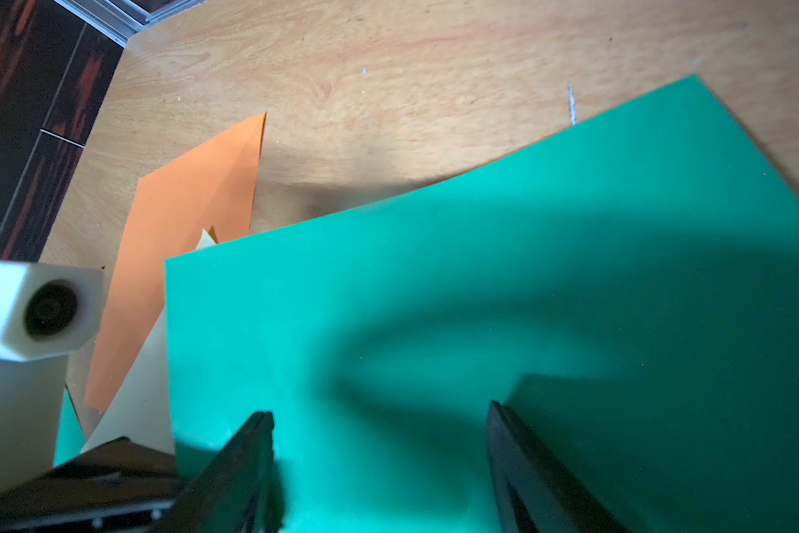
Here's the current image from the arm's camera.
[request] Suppose a robot drags the orange paper at (196, 194) a little to the left. Relative to the image, is that away from the centre or toward the centre?
[reply] Away from the centre.
[request] In a 1x2 grid whose cells are indexed by increasing x, which cell contains the orange paper at (196, 194), column 1 or column 0?
[reply] Column 0.
